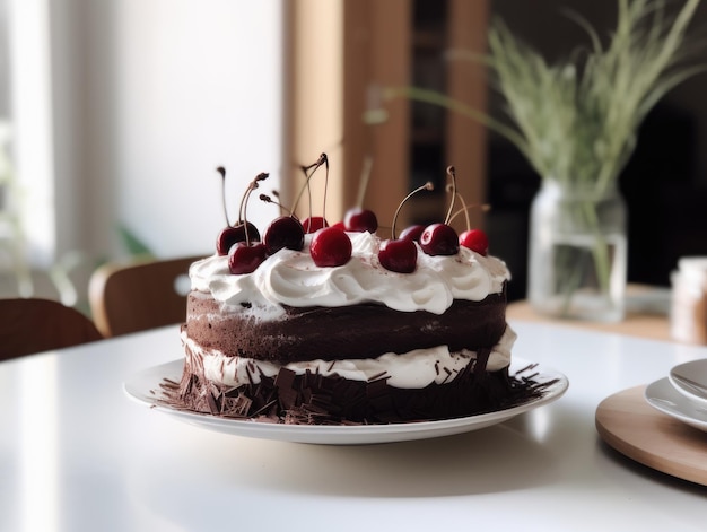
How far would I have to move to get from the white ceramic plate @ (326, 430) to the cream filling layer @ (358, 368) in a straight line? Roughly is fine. Straight line: 58 mm.
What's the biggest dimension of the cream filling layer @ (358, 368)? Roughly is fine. I'd guess 193 mm.
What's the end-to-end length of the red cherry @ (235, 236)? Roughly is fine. Somewhere around 28 mm.
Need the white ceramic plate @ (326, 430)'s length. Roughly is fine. It comes to about 243 mm.
